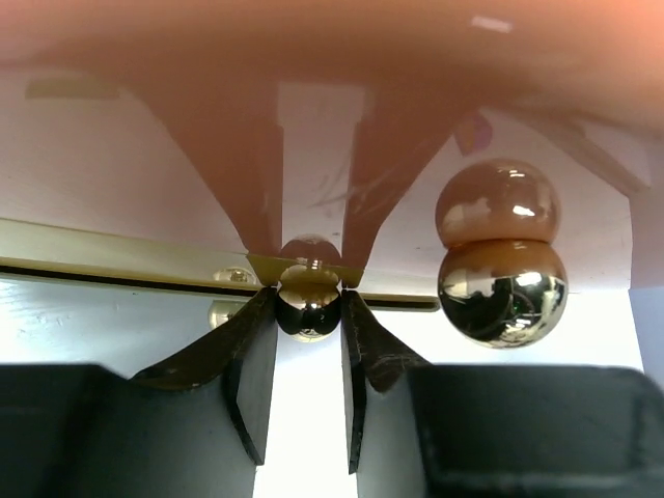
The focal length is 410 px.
[request] Please tell me the depth of the spot at x=336, y=368 as seen from the camera.
A. 6.3 inches B. 11.8 inches C. 22.1 inches
[reply] B.
[request] What depth does the camera see the spot at x=155, y=343 at?
A. 9.4 inches B. 19.2 inches
[reply] A.
[request] Compute the depth of the spot at x=108, y=344 in camera coordinates.
A. 8.9 inches B. 19.0 inches
[reply] A.
[request] Say the depth of the spot at x=351, y=295.
A. 5.6 inches B. 3.5 inches
[reply] A.
[request] How much farther into the scene does the spot at x=277, y=479 lie than the spot at x=483, y=443?
A. 3.5 inches B. 14.3 inches C. 5.6 inches D. 8.9 inches
[reply] D.
[request] Camera-to-spot at x=292, y=476 range?
A. 10.7 inches B. 36.6 inches C. 19.8 inches D. 67.7 inches
[reply] A.
[request] How far are the spot at x=336, y=368 and the spot at x=277, y=479 from each other?
A. 0.7 inches B. 1.5 inches C. 3.2 inches
[reply] C.
